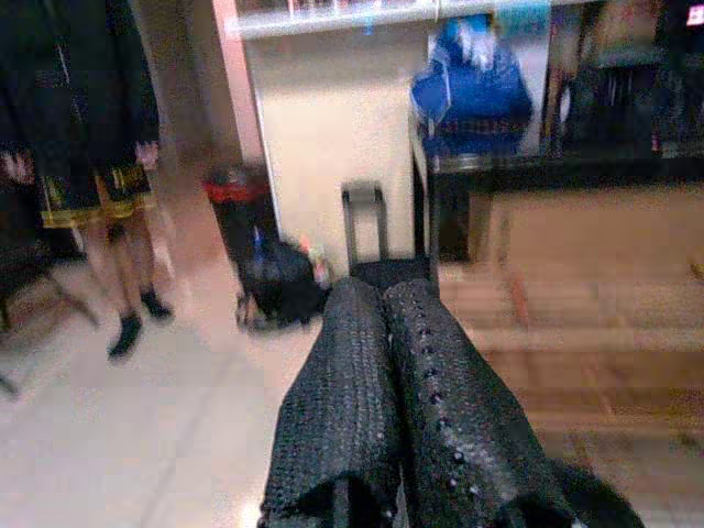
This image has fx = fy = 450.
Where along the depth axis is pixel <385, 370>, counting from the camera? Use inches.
2.7 inches
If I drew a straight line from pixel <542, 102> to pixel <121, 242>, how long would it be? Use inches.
54.6 inches
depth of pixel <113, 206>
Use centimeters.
140.4 centimeters
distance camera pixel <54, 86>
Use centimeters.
116.6 centimeters
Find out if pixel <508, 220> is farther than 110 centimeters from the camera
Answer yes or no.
No
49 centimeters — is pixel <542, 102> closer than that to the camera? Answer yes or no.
No
